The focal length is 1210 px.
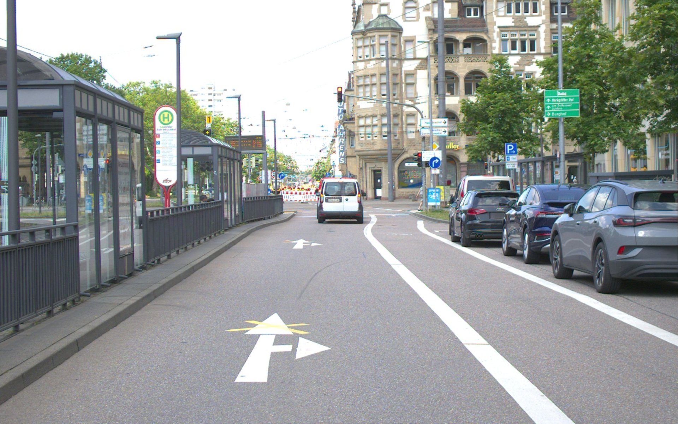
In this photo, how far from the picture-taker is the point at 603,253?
57.3 feet

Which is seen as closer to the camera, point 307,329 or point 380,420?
point 380,420

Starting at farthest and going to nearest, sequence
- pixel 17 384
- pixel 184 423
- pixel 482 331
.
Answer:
1. pixel 482 331
2. pixel 17 384
3. pixel 184 423

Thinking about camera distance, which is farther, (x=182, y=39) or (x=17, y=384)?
(x=182, y=39)

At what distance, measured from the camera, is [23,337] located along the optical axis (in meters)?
11.1

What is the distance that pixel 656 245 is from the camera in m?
16.3

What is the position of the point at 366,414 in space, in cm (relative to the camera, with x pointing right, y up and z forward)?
(20, -137, 807)

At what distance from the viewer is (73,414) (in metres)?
8.09

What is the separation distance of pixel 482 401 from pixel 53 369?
342cm

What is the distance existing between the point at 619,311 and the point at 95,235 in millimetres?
6439

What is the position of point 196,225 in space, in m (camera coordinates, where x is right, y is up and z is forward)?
(-2.94, -0.37, 25.41)

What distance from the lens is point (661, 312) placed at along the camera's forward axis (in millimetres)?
14660

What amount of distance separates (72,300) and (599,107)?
28.7 meters

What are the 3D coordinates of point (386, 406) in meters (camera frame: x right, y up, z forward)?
(0.35, -1.37, 8.38)

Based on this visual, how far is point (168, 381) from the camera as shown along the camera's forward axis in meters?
9.44

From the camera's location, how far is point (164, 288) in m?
16.4

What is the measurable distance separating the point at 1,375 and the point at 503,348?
4719mm

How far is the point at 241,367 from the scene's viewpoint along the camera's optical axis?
33.5ft

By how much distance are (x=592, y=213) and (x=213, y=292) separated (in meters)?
5.96

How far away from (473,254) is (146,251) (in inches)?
396

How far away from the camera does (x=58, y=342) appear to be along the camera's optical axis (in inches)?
428

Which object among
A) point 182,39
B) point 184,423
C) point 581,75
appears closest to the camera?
point 184,423

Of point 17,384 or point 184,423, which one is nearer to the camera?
point 184,423
